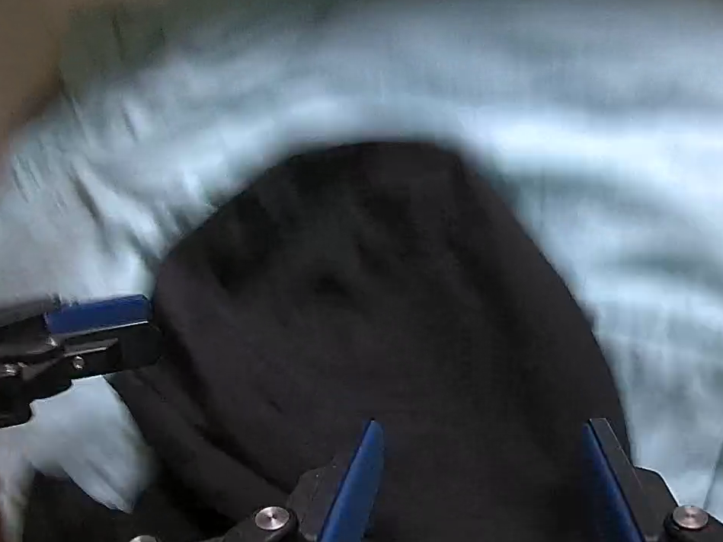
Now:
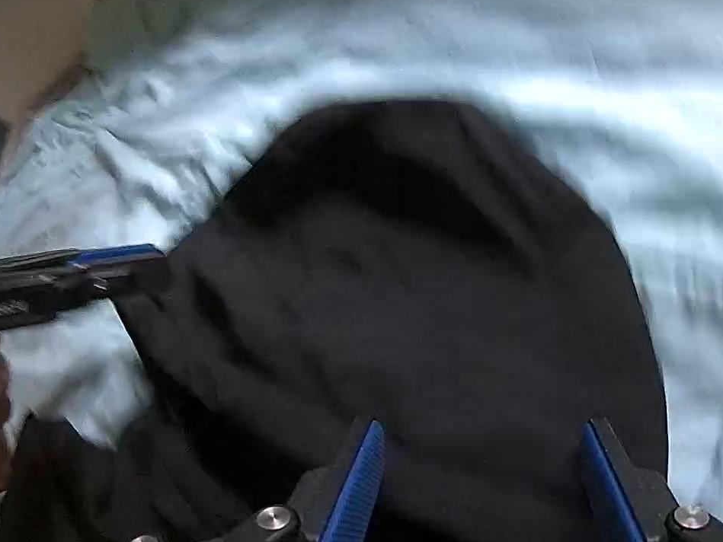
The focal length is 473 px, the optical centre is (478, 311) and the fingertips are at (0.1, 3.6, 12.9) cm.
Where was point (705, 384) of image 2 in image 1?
[694, 442]
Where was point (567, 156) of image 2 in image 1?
[555, 208]
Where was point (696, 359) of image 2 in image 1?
[685, 419]
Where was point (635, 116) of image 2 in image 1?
[625, 162]
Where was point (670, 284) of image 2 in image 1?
[660, 344]
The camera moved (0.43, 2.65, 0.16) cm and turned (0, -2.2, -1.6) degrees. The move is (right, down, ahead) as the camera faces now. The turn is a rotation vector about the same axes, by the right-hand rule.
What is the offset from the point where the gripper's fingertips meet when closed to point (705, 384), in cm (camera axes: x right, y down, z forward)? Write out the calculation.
Match in image 1: (694, 442)
Lens distortion: too large to triangulate
Estimated depth: about 15.6 cm
Right of the camera: about 8.2 cm
Down from the camera: about 2.6 cm
Offset = (right, down, depth) - fingertips = (8.2, 2.6, 15.6) - (0.1, 3.6, 12.9) = (8.1, -1.0, 2.7) cm
Between the fingers? no
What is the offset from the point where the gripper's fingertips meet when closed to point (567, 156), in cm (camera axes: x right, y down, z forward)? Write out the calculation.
Match in image 1: (555, 208)
Lens distortion: too large to triangulate
Estimated depth: about 21.5 cm
Right of the camera: about 4.2 cm
Down from the camera: about -7.4 cm
Offset = (right, down, depth) - fingertips = (4.2, -7.4, 21.5) - (0.1, 3.6, 12.9) = (4.1, -11.0, 8.6) cm
Between the fingers? no
